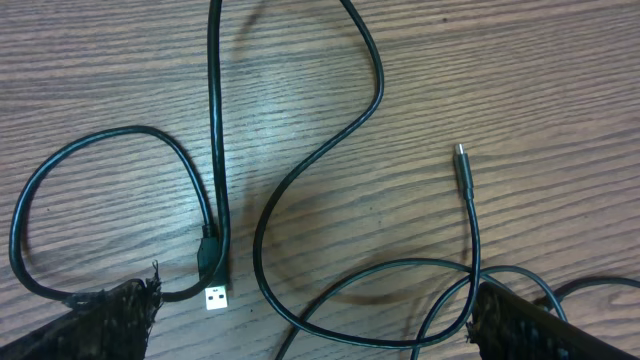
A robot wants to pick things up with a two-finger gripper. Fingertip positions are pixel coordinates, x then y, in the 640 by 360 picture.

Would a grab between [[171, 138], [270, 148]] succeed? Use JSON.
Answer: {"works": true}

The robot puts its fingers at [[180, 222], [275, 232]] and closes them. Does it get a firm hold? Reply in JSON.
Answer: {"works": true}

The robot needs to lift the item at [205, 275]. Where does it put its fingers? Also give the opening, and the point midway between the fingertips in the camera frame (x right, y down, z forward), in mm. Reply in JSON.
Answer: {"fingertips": [[201, 213], [253, 217]], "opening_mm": 29, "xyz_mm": [-50, 21, 182]}

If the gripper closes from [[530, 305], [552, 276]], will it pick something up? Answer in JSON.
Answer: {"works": true}

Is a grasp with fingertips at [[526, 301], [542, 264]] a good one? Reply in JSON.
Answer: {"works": true}

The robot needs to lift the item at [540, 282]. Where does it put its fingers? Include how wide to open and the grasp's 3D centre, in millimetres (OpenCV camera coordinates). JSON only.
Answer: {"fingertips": [[522, 299], [547, 265]], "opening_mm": 29, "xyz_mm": [149, 71, 219]}

